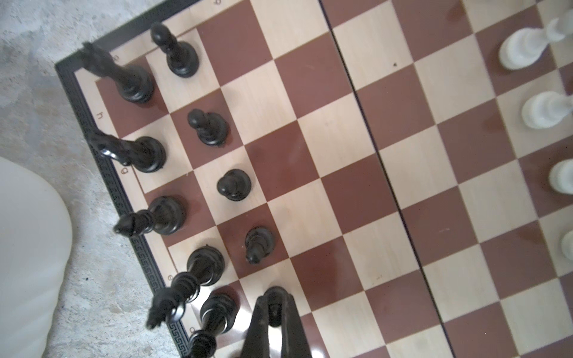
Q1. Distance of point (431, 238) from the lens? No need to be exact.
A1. Around 0.11 m.

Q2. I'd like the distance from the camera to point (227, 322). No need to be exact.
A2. Approximately 0.11 m.

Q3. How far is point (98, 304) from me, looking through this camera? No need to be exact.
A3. Maybe 0.14 m.

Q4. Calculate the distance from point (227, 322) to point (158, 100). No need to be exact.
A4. Just about 0.12 m.

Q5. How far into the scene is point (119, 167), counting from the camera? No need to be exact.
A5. It's 0.11 m away.

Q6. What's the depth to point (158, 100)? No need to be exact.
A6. Approximately 0.11 m.

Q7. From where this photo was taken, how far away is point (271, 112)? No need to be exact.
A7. Roughly 0.11 m.

